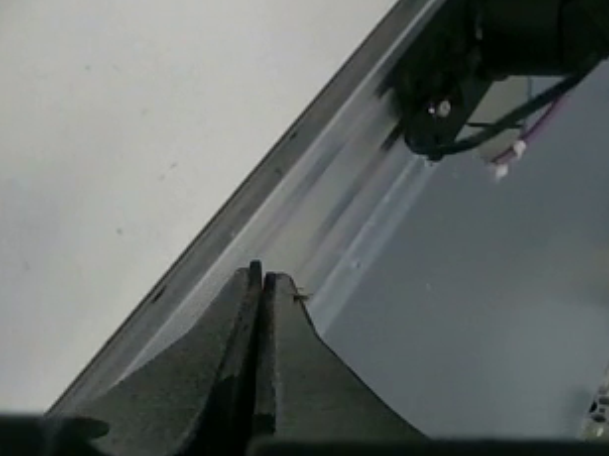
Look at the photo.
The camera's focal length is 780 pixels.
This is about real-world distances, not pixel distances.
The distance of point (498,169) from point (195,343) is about 46.9 centimetres.
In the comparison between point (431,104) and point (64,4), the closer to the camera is point (64,4).
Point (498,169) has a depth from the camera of 54.4 centimetres.
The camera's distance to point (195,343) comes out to 10.3 centimetres.
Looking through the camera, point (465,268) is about 53.6 centimetres away.
